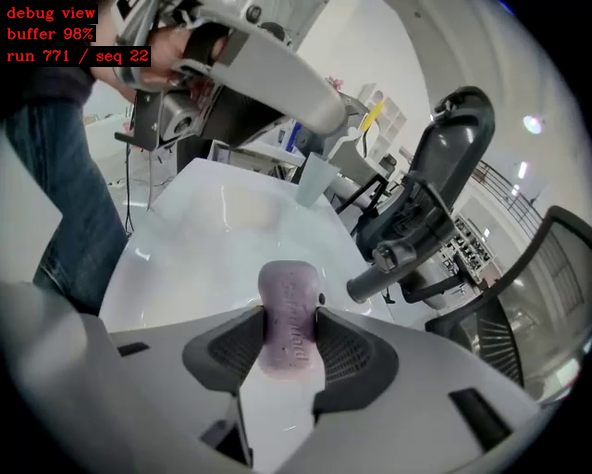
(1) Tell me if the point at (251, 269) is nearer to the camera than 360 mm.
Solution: Yes.
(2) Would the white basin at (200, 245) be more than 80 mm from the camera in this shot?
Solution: Yes.
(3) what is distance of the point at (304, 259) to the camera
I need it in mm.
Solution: Roughly 231 mm.
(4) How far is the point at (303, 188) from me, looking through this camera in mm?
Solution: Roughly 323 mm.
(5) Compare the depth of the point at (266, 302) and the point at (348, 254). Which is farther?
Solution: The point at (348, 254).
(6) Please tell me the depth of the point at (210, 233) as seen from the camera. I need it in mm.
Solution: Roughly 190 mm.
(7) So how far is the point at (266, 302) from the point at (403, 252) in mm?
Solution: Roughly 119 mm.
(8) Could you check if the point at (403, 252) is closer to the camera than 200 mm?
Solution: Yes.
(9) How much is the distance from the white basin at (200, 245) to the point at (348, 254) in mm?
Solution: Roughly 265 mm.
